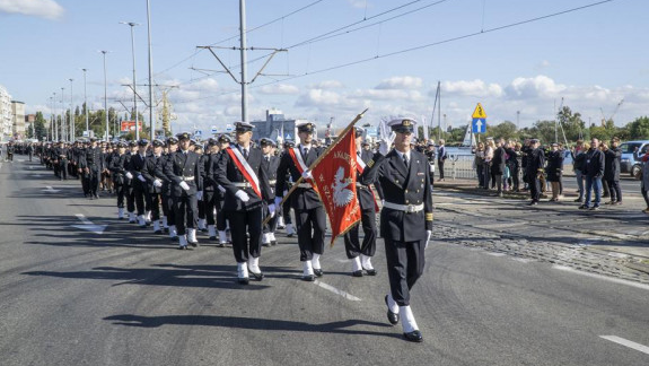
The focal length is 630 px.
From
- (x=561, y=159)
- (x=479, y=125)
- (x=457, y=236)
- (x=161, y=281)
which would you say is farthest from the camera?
(x=479, y=125)

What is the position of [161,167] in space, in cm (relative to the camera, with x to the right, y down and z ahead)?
(-310, -29, 1214)

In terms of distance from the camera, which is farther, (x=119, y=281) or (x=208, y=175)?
(x=208, y=175)

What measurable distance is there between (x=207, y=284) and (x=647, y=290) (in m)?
5.67

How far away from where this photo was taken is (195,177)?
39.1ft

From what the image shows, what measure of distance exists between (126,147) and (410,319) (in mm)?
13842

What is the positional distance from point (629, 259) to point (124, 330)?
26.1ft

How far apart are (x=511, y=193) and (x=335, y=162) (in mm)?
15600

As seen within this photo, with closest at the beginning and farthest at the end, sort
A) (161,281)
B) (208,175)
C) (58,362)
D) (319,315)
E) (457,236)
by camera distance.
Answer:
(58,362), (319,315), (161,281), (208,175), (457,236)

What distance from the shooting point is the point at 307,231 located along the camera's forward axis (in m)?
8.80

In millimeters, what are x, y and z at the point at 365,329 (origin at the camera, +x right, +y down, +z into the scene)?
(406, 1460, 6337)

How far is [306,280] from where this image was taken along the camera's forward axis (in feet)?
28.4

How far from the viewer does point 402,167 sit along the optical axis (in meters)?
6.33

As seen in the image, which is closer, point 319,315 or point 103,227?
point 319,315

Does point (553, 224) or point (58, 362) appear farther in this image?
point (553, 224)

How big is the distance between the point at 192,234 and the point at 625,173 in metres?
29.8

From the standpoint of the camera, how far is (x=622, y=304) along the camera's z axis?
24.0 ft

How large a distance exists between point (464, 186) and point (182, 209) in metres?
16.1

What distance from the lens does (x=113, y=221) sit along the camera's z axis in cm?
1607

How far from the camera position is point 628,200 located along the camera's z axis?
1992 centimetres

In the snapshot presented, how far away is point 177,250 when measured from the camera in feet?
37.8

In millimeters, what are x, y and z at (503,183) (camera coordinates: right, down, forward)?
(6579, 21, 23169)

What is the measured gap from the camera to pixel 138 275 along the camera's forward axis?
915 cm
